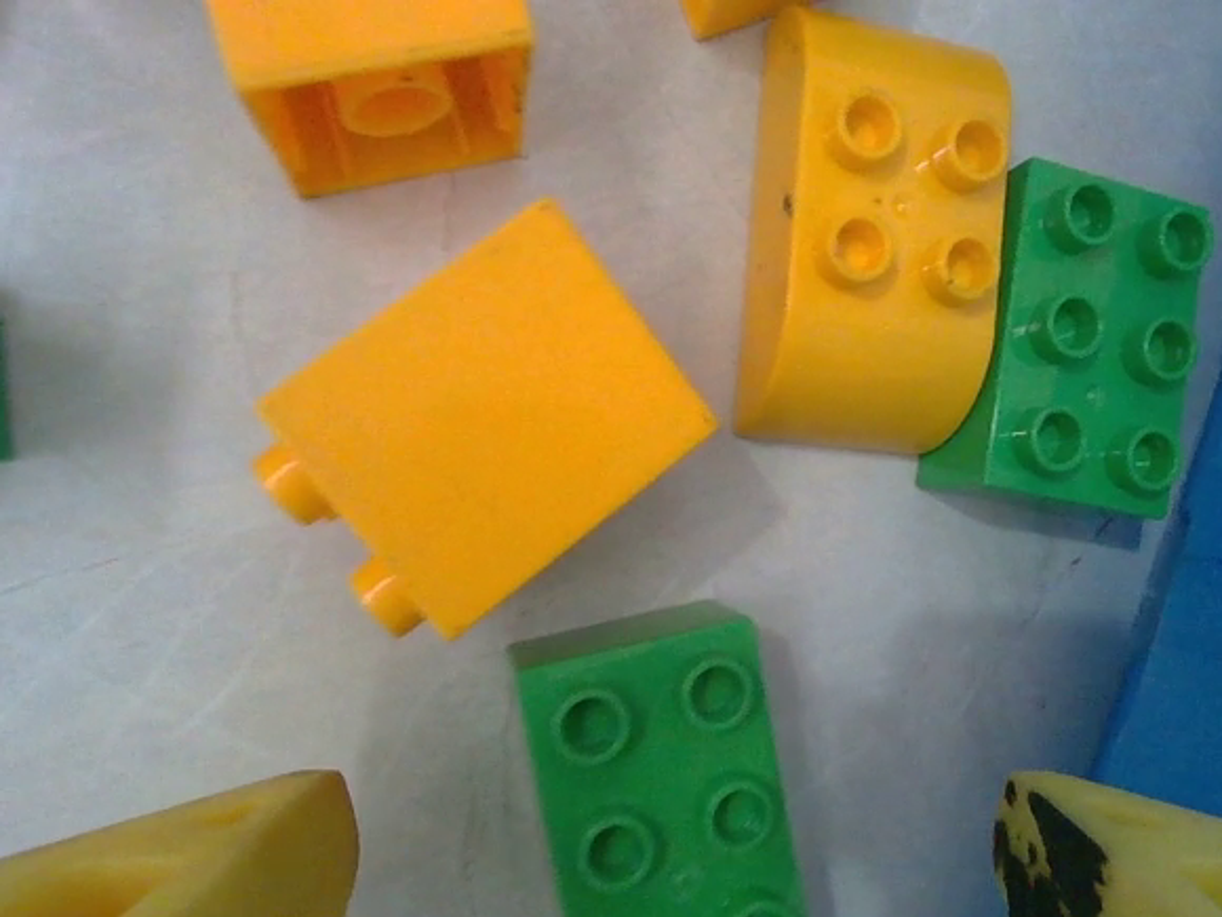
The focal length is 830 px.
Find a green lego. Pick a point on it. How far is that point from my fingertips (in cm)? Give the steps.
Where the fingertips would meet: pixel (677, 820), depth ≈ 9.3 cm
Green lego: pixel (647, 728), depth ≈ 10.5 cm
Forward = object depth − fingertip depth = 10.5 − 9.3 = 1.2 cm
Right of the fingertips ≈ -0.4 cm
Down from the fingertips ≈ -0.7 cm
Distance = √(forward² + right² + down²) = √(1.2² + (-0.4)² + (-0.7)²) = 1.4 cm
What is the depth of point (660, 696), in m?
0.105
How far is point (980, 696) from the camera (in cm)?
13.7
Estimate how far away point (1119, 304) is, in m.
0.122
